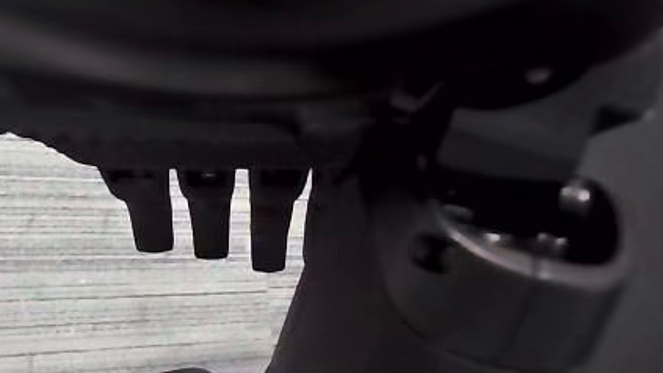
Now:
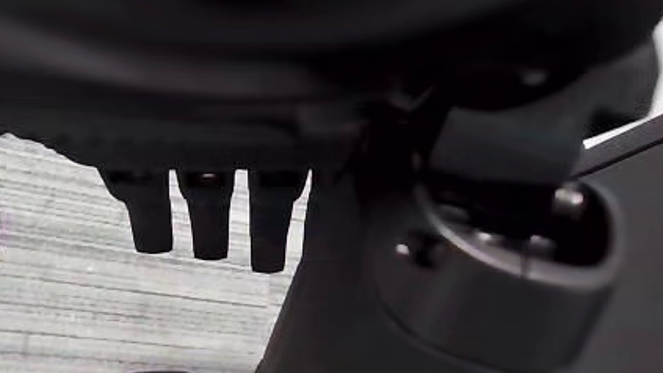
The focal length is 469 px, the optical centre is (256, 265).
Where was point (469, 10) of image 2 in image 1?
on the gripper
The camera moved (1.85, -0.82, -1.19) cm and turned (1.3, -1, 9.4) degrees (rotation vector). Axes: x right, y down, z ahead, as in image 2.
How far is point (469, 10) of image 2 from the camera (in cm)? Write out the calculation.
Match in image 1: it moves with the camera, so can't triangulate
Estimated depth ≈ 4.4 cm
